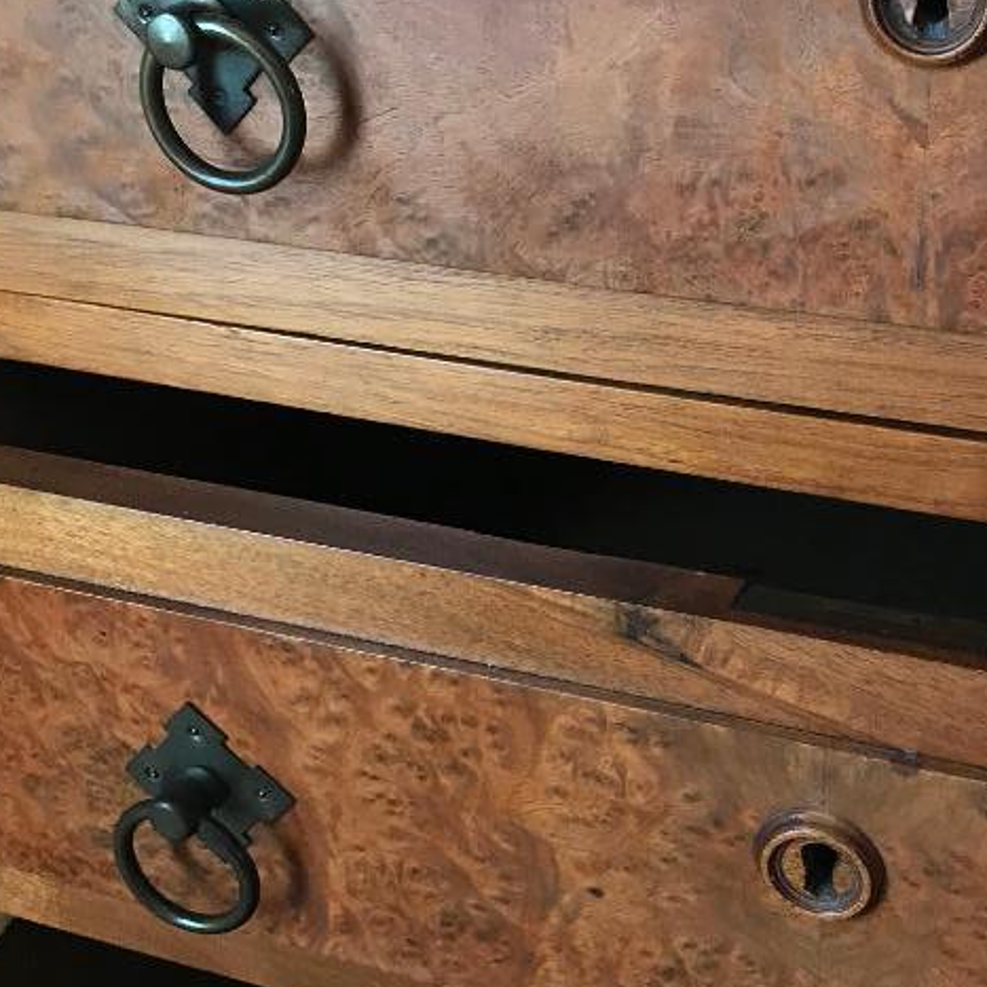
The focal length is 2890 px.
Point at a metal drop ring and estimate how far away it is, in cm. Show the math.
Position in the image: (271, 77)
Edges: (174, 15), (267, 184)
Span in the image = sqrt((267 - 174)^2 + (184 - 15)^2) = 193 px
True span ≈ 4.9 cm
Depth = focal length * true span / span in the image = 2890 * 4.9 / 193 = 73.4 cm
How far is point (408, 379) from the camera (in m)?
0.779
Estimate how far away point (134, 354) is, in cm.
81.0
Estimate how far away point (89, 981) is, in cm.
95.2
